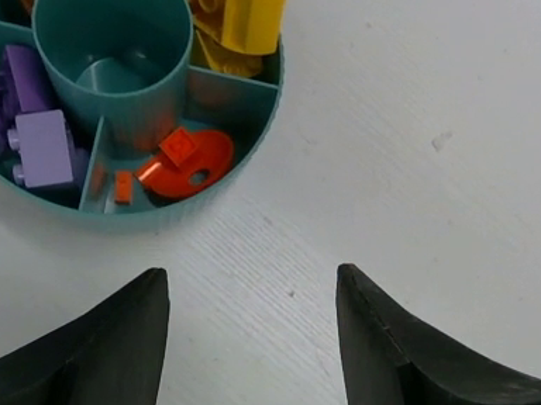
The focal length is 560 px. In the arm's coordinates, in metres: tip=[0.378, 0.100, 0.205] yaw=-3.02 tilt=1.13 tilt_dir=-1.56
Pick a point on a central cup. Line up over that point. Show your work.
Central cup: pixel (110, 18)
Where the gripper would land: (195, 315)
Gap right in the picture ≈ -0.050 m
Gap up in the picture ≈ 0.135 m
Picture right, in the arm's axes = (cos(yaw), sin(yaw)) = (cos(-3.02), sin(-3.02)) = (-0.993, -0.121)
Picture up, in the arm's axes = (-sin(yaw), cos(yaw)) = (0.121, -0.993)
Move = gap right · picture right + gap up · picture up = -0.050 · (-0.993, -0.121) + 0.135 · (0.121, -0.993) = (0.066, -0.128) m
Goal = tip + move = (0.378, 0.100) + (0.066, -0.128) = (0.444, -0.028) m
Distance to move = √(0.066² + (-0.128)²) = 0.144 m
Lined up before moving (within 0.02 m)? 0.144 ≥ 0.02, so no
